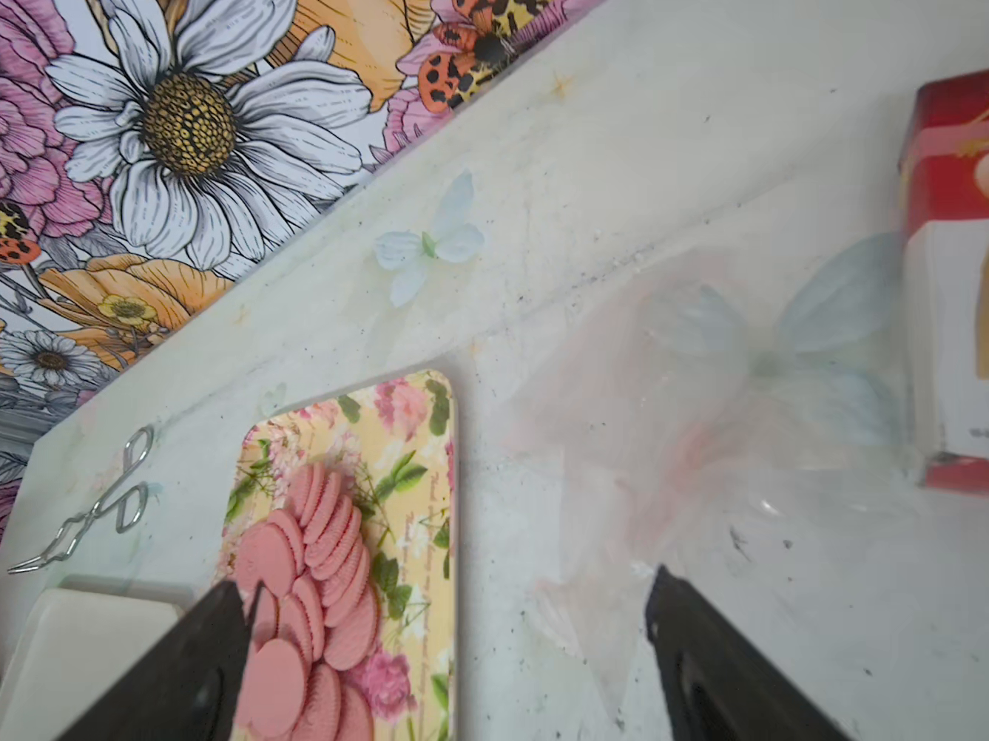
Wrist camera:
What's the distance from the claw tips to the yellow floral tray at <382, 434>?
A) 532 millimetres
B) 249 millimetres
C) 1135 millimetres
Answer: B
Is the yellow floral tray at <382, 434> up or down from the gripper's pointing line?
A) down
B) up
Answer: A
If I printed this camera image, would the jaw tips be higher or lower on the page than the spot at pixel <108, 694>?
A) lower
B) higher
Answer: B
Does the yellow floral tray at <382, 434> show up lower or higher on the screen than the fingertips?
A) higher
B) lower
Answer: A
